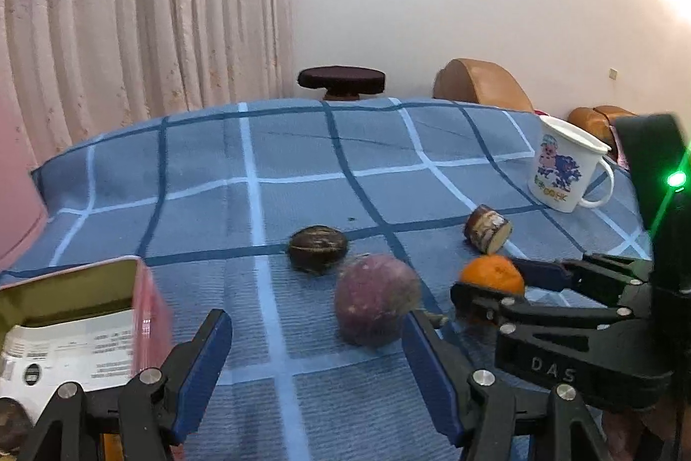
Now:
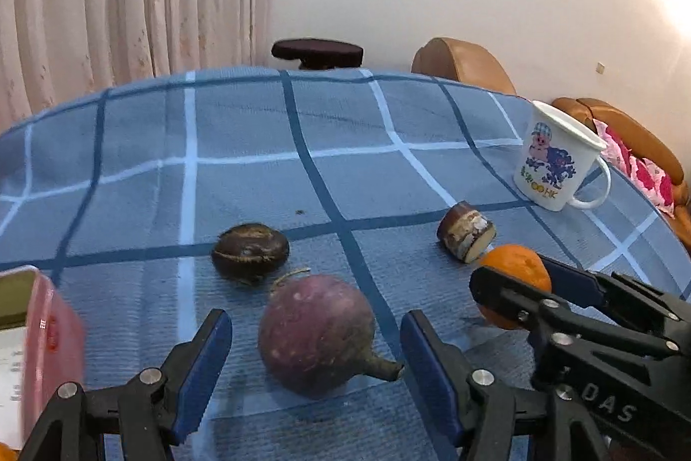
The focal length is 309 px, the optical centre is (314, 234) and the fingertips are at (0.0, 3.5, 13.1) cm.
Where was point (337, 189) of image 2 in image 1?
[379, 200]
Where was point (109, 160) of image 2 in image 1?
[174, 178]
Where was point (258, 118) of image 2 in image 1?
[306, 143]
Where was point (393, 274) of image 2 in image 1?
[430, 264]
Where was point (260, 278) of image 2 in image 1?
[328, 266]
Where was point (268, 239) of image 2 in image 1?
[333, 235]
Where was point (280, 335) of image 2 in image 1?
[355, 294]
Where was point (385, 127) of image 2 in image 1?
[415, 148]
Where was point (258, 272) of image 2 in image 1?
[327, 261]
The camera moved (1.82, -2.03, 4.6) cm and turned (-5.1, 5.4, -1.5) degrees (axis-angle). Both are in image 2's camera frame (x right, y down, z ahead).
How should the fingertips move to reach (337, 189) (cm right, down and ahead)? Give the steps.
Match in image 1: (379, 200)
Lens distortion: too large to triangulate
Depth ≈ 24.9 cm
Right of the camera = (x - centre x) × depth / focal length = (337 - 314) × 24.9 / 309 = 1.9 cm
Down from the camera = (y - centre y) × depth / focal length = (189 - 234) × 24.9 / 309 = -3.6 cm
From the fingertips = (right, down, depth) - fingertips = (1.9, -3.6, 24.9) - (0.0, 3.5, 13.1) = (1.9, -7.1, 11.8) cm
If I closed now, would that point be between the fingertips? no
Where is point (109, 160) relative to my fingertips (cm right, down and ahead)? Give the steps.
Match in image 1: (174, 178)
Lens distortion: too large to triangulate
Depth ≈ 24.9 cm
Right of the camera ≈ -20.2 cm
Down from the camera ≈ -7.4 cm
From the fingertips = (right, down, depth) - fingertips = (-20.2, -7.4, 24.9) - (0.0, 3.5, 13.1) = (-20.2, -10.9, 11.8) cm
If I closed now, would that point be between the fingertips? no
